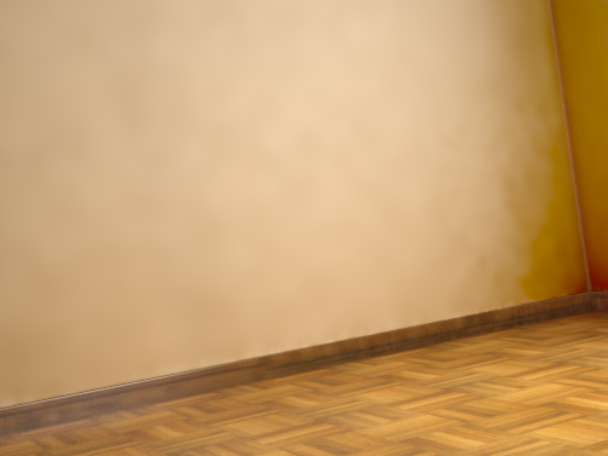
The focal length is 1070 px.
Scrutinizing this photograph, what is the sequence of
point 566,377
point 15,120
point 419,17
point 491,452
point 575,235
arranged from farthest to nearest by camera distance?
point 575,235 > point 419,17 > point 15,120 > point 566,377 > point 491,452

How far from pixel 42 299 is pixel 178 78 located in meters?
1.07

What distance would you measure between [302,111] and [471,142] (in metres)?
0.94

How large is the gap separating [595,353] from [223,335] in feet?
5.05

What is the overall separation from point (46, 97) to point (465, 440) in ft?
7.36

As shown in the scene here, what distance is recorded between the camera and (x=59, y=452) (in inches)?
148

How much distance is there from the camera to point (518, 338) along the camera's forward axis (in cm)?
493

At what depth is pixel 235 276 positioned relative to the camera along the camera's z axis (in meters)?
4.69

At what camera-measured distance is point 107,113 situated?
4.46 metres

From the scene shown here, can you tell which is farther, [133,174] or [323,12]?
[323,12]

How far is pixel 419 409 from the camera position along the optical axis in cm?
366

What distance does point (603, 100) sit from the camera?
5242mm

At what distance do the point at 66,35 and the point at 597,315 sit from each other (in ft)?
9.46

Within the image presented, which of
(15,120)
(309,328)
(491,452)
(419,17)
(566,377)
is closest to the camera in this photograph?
(491,452)

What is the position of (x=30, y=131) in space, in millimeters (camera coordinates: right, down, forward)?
(-1089, -391, 4325)

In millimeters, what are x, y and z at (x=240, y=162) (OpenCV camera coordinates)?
(-278, -288, 4713)

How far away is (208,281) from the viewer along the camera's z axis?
4.63 meters

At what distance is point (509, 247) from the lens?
5.33 meters

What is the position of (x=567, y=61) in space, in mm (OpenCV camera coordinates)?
(1370, -863, 5444)

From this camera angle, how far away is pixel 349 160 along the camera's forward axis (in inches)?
195

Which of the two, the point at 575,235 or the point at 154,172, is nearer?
the point at 154,172

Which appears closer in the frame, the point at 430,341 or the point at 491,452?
the point at 491,452

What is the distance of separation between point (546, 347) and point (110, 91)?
2.12 metres
